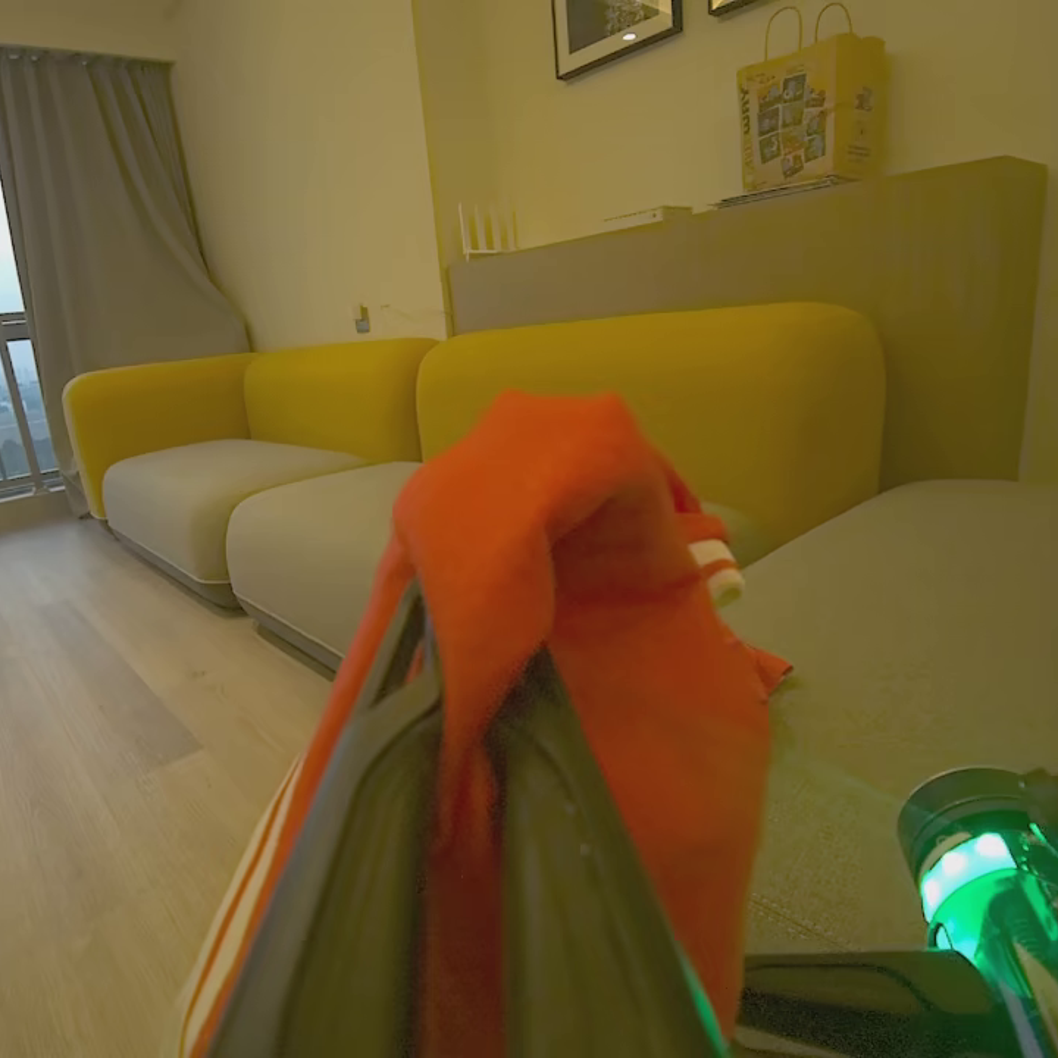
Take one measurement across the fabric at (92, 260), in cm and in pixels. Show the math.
Physical span ~ 78.7 cm
Edges: (21, 275), (198, 238)
Apparent span = sqrt((198 - 21)**2 + (275 - 238)**2) = 181 px
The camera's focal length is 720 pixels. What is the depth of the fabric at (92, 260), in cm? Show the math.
Distance = focal length * physical span / apparent span = 720 * 78.7 / 181 = 313.1 cm
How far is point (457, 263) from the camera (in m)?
2.211
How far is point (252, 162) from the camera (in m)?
3.082
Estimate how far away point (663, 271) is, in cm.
164.9
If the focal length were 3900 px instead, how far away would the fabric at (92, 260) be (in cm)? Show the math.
Distance = focal length * physical span / apparent span = 3900 * 78.7 / 181 = 1695.7 cm
